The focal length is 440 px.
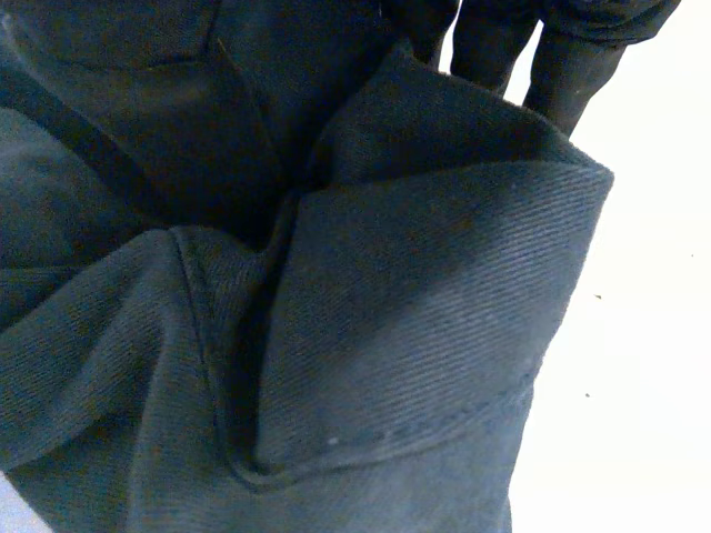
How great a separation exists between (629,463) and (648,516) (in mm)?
54

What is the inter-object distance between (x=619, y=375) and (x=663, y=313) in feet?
0.283

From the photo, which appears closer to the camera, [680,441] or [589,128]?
[680,441]

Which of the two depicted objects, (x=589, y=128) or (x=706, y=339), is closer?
(x=706, y=339)

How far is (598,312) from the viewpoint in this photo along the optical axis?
0.522 metres

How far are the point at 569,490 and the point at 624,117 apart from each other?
0.446 meters

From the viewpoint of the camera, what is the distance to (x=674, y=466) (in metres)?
0.466

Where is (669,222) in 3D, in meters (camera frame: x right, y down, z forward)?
(0.369, -0.047, 0.503)

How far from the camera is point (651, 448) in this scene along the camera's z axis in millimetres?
478

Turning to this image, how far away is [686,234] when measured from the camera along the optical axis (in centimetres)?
49.4

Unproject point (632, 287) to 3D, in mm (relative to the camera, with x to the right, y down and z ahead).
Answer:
(330, 28, 510)

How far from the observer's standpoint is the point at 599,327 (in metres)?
0.519

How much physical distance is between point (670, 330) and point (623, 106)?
0.279 metres

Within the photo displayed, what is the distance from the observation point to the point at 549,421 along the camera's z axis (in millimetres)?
527

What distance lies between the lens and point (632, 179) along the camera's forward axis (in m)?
0.526

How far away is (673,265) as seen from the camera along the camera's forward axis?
0.494 metres

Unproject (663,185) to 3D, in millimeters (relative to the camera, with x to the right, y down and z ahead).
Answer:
(368, -91, 511)

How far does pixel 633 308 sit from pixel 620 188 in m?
0.146

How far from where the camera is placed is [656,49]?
53.6cm

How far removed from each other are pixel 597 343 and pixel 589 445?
0.389 ft
